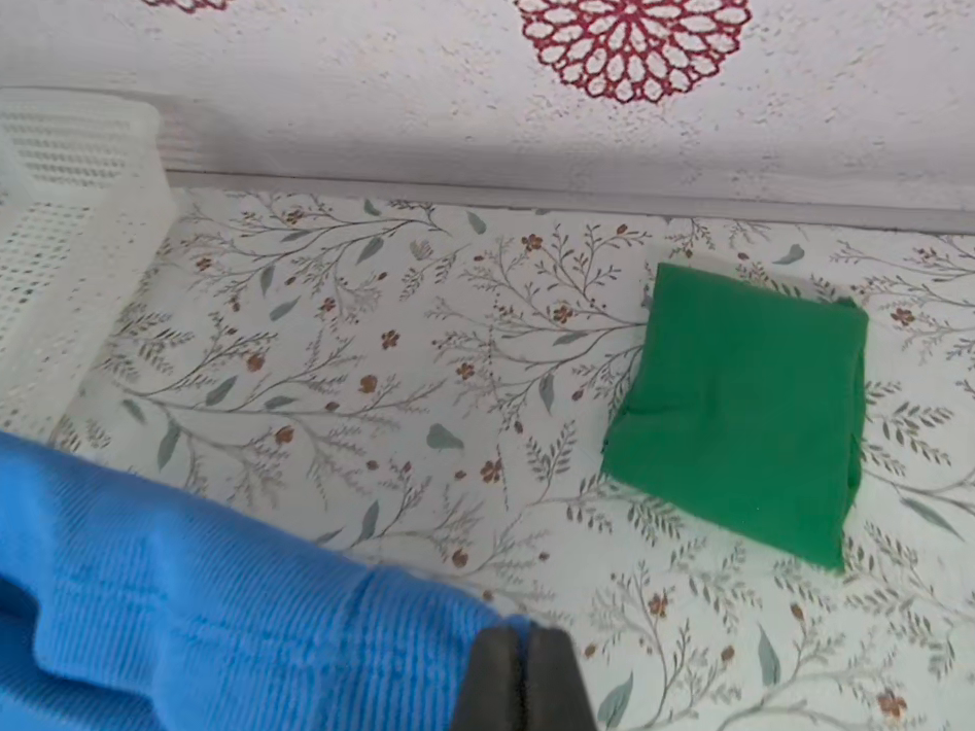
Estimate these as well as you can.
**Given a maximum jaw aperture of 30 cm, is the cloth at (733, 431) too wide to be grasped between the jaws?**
no

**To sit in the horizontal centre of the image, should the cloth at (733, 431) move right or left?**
left

